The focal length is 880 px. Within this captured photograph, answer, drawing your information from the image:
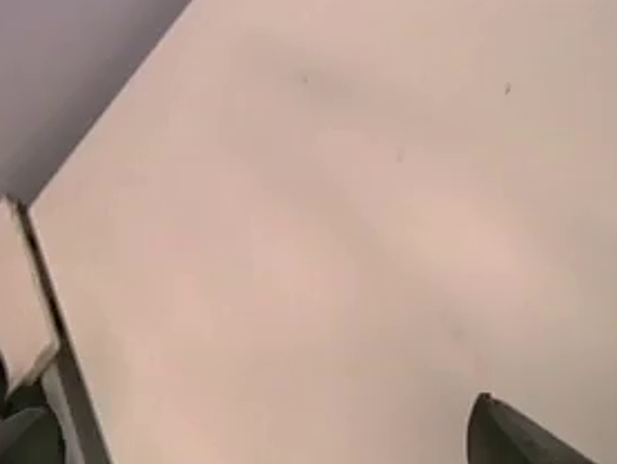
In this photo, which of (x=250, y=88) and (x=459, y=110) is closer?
(x=459, y=110)

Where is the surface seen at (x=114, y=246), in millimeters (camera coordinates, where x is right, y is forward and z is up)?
(-95, 427, -8)

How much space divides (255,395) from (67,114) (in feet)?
1.102

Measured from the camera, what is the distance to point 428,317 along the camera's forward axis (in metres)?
0.258

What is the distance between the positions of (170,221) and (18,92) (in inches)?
8.23

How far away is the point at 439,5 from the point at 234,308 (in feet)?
0.460

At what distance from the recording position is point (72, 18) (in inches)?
21.60

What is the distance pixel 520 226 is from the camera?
0.253 metres

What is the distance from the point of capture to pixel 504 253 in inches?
9.91

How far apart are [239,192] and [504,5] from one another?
0.129 metres

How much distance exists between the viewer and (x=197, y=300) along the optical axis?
351mm

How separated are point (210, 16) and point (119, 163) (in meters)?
0.100

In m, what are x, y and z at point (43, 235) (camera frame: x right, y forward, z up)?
(-0.152, 0.502, -0.002)

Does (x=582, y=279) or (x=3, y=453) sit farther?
(x=582, y=279)

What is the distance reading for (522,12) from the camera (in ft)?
1.013

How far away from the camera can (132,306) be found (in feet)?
1.259

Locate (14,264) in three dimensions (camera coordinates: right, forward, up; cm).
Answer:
(-17.1, 50.4, -1.9)

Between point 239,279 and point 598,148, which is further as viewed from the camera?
point 239,279

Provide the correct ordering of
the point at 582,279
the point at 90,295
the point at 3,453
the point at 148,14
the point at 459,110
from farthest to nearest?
the point at 148,14, the point at 90,295, the point at 459,110, the point at 582,279, the point at 3,453

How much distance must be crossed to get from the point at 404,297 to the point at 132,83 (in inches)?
12.69

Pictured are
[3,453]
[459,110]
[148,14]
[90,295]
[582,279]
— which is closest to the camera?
[3,453]

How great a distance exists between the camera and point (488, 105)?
29.3 centimetres

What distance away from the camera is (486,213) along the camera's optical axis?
0.265m
